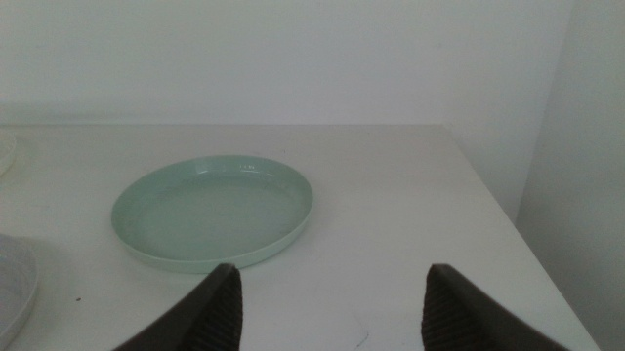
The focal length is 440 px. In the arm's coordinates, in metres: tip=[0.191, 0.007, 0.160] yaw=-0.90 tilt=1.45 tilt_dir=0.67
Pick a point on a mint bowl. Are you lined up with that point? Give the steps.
Mint bowl: pixel (212, 212)
Where the gripper would land if lowered vertically: below the picture
Error right in the picture ~ -0.108 m
Error up in the picture ~ 0.287 m
Picture right, in the arm's axes = (cos(yaw), sin(yaw)) = (cos(-0.90), sin(-0.90)) = (0.622, -0.783)
Picture up, in the arm's axes = (-sin(yaw), cos(yaw)) = (0.783, 0.622)
Move = error right * picture right + error up * picture up = -0.108 * (0.622, -0.783) + 0.287 * (0.783, 0.622) = (0.158, 0.263) m
Target = tip + move = (0.191, 0.007) + (0.158, 0.263) = (0.349, 0.270) m
Length of the move = sqrt(0.158**2 + 0.263**2) = 0.307 m
Lined up (within 0.02 m)? 0.307 >= 0.02, so no
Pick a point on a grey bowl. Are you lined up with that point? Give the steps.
Grey bowl: pixel (15, 283)
Where the gripper would land if lowered vertically: below the picture
Error right in the picture ~ -0.243 m
Error up in the picture ~ 0.181 m
Picture right, in the arm's axes = (cos(yaw), sin(yaw)) = (cos(-0.90), sin(-0.90)) = (0.622, -0.783)
Picture up, in the arm's axes = (-sin(yaw), cos(yaw)) = (0.783, 0.622)
Move = error right * picture right + error up * picture up = -0.243 * (0.622, -0.783) + 0.181 * (0.783, 0.622) = (-0.009, 0.303) m
Target = tip + move = (0.191, 0.007) + (-0.009, 0.303) = (0.182, 0.310) m
Length of the move = sqrt((-0.009)**2 + 0.303**2) = 0.303 m
Lined up (within 0.02 m)? 0.303 >= 0.02, so no
